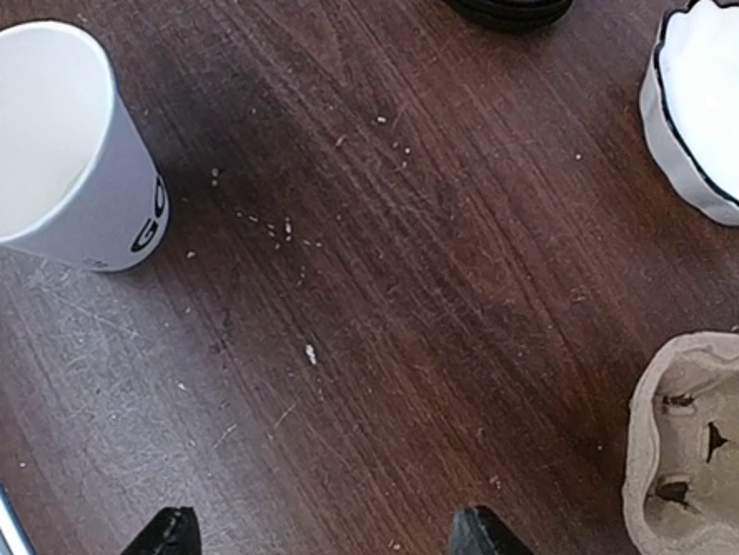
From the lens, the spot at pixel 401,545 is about 24.7 cm away.
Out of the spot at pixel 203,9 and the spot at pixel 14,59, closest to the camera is the spot at pixel 14,59.
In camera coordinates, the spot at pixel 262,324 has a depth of 26.4 cm.
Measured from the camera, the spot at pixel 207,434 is 25.2 cm away.
